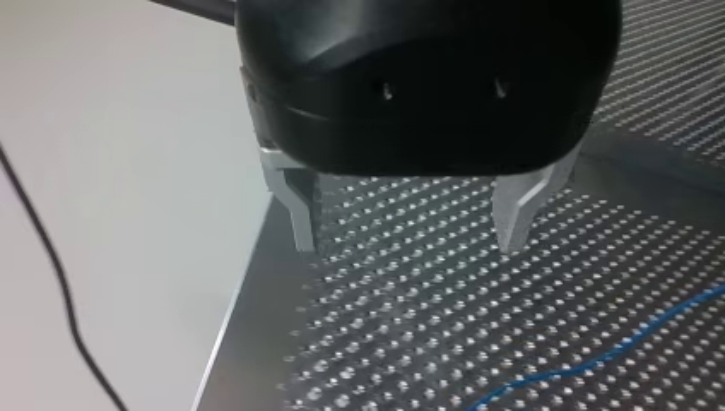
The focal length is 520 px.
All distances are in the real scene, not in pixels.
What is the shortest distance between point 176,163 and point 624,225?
0.442 meters

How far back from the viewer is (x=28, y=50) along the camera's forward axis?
0.510 metres

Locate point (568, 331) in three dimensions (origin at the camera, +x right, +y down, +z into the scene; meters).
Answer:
(0.169, 0.092, 0.439)

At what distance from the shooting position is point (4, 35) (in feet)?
1.685

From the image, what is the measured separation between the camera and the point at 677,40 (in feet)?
2.677

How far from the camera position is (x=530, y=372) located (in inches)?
16.21

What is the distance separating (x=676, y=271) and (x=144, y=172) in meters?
0.508

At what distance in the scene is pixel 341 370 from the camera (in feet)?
1.225

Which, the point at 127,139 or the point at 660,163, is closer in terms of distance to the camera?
the point at 127,139

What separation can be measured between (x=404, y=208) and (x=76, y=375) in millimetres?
286

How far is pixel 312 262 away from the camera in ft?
1.380

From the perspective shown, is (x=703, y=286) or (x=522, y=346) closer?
(x=522, y=346)

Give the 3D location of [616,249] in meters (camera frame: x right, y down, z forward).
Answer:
(0.243, 0.027, 0.511)

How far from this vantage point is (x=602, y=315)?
1.501ft

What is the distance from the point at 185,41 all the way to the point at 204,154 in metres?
0.178

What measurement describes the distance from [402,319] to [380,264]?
0.051m

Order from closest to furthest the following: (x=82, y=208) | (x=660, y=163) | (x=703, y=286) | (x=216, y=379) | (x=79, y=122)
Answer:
(x=216, y=379) → (x=82, y=208) → (x=79, y=122) → (x=703, y=286) → (x=660, y=163)

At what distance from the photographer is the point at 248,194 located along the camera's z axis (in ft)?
1.505

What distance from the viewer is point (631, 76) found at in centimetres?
71.5

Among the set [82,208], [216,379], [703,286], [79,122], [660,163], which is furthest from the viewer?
[660,163]

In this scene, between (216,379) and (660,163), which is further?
(660,163)

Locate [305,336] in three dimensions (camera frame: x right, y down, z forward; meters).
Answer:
(-0.047, 0.084, 0.382)

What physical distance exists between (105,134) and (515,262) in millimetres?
387
